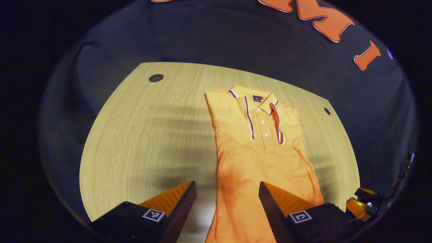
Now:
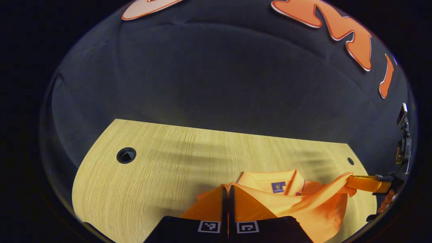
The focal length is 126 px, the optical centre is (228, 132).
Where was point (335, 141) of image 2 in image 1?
[314, 93]
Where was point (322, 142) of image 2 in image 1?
[300, 89]
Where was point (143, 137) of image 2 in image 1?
[168, 68]
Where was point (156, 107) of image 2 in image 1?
[180, 52]
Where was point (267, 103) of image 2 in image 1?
[252, 51]
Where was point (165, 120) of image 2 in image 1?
[184, 60]
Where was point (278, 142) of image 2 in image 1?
[261, 78]
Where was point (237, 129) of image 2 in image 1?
[232, 67]
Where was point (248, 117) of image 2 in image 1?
[240, 59]
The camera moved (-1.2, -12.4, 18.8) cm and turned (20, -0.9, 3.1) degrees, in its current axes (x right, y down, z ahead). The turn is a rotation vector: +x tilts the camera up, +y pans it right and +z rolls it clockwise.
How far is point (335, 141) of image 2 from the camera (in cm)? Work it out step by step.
Match in image 1: (314, 93)
Lens distortion: too large to triangulate
Estimated depth ≈ 44.1 cm
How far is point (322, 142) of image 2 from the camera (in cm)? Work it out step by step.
Match in image 1: (300, 89)
Lens distortion: too large to triangulate
Estimated depth ≈ 41.8 cm
